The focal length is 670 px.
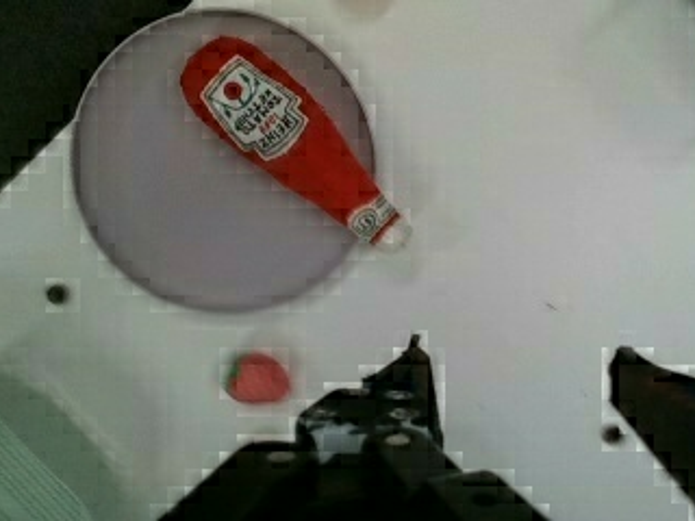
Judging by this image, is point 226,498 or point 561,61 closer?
point 226,498

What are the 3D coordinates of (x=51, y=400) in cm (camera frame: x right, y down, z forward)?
(-24.0, 11.4, 56.6)

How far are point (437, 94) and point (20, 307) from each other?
0.382 meters

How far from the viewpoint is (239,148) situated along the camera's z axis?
0.518m

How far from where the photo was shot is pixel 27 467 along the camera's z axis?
20.74 inches

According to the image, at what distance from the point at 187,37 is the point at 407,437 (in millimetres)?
475

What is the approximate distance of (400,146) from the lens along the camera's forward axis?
21.84 inches

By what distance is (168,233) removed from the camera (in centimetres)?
55.6

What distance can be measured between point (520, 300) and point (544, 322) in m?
0.027

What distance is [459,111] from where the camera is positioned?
55.5 cm

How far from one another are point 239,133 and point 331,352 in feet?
0.627

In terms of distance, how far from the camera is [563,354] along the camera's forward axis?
1.803ft

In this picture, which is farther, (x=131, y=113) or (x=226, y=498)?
(x=131, y=113)

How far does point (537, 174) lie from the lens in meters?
0.554

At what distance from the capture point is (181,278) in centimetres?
56.0

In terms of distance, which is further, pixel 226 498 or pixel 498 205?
pixel 498 205

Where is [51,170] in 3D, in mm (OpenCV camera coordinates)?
(-240, -74, 565)

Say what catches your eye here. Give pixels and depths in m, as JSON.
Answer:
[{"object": "ketchup", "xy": [283, 135], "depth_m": 0.508}, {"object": "plate", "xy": [157, 218], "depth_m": 0.554}, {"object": "table", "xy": [596, 196], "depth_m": 0.552}, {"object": "strawberry", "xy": [257, 378], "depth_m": 0.547}]
